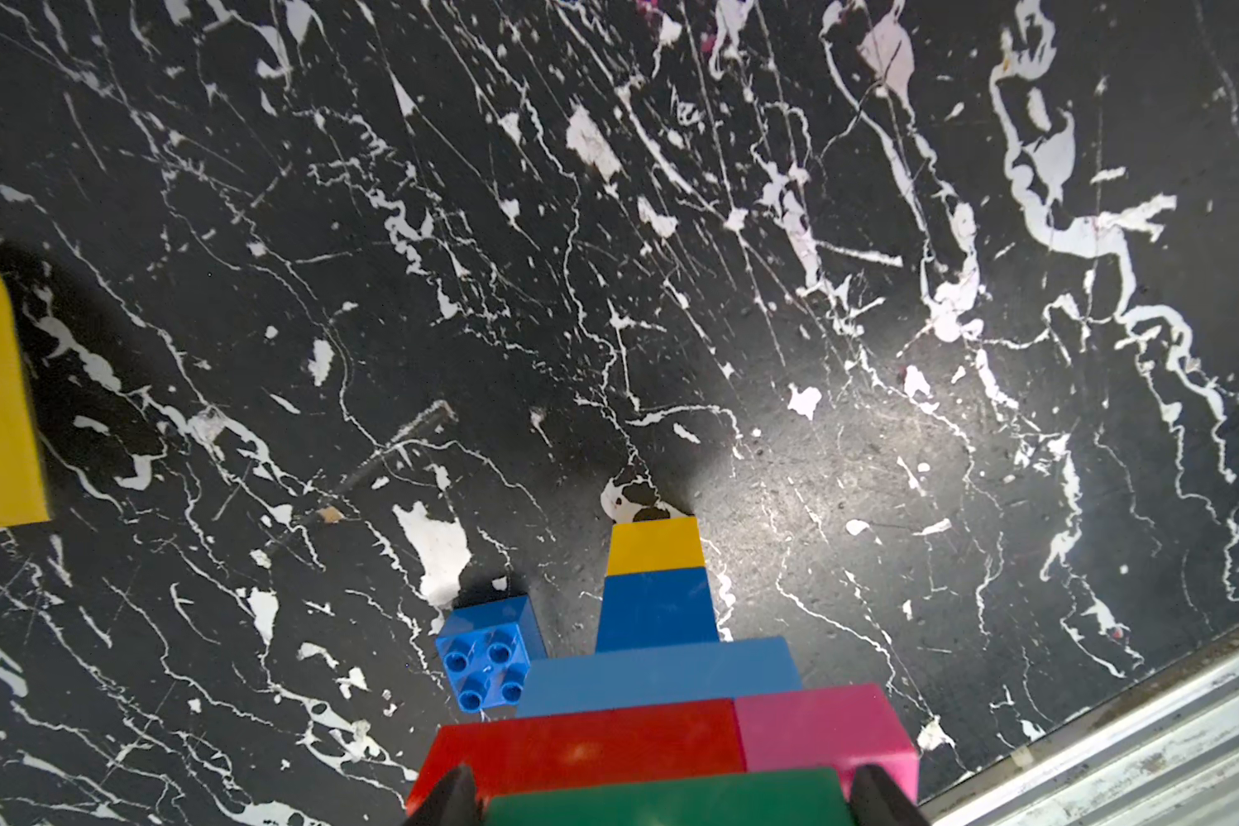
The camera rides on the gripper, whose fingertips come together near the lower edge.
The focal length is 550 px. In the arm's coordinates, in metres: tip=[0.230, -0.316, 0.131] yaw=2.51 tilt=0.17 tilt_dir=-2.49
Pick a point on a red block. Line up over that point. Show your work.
Red block: at (681, 738)
Where the gripper would land: (666, 798)
Error right in the image ≈ 0.004 m
Error up in the image ≈ 0.002 m
Image right, in the arm's axes = (cos(yaw), sin(yaw)) = (cos(2.51), sin(2.51)) = (-0.807, 0.590)
Image up, in the arm's axes = (-sin(yaw), cos(yaw)) = (-0.590, -0.807)
Move = error right × image right + error up × image up = 0.004 × (-0.807, 0.590) + 0.002 × (-0.590, -0.807) = (-0.004, 0.001) m
Goal = tip + move = (0.230, -0.316) + (-0.004, 0.001) = (0.226, -0.315) m
Distance to move = √((-0.004)² + 0.001²) = 0.004 m
Lined up to begin with (within 0.02 m)? 0.004 < 0.02, so yes
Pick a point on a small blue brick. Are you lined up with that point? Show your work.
Small blue brick: at (681, 673)
Where the gripper would land: (666, 798)
Error right in the image ≈ 0.005 m
Error up in the image ≈ 0.001 m
Image right, in the arm's axes = (cos(yaw), sin(yaw)) = (cos(2.51), sin(2.51)) = (-0.807, 0.590)
Image up, in the arm's axes = (-sin(yaw), cos(yaw)) = (-0.590, -0.807)
Move = error right × image right + error up × image up = 0.005 × (-0.807, 0.590) + 0.001 × (-0.590, -0.807) = (-0.005, 0.002) m
Goal = tip + move = (0.230, -0.316) + (-0.005, 0.002) = (0.225, -0.314) m
Distance to move = √((-0.005)² + 0.002²) = 0.005 m
Lined up (within 0.02 m)? 0.005 < 0.02, so yes
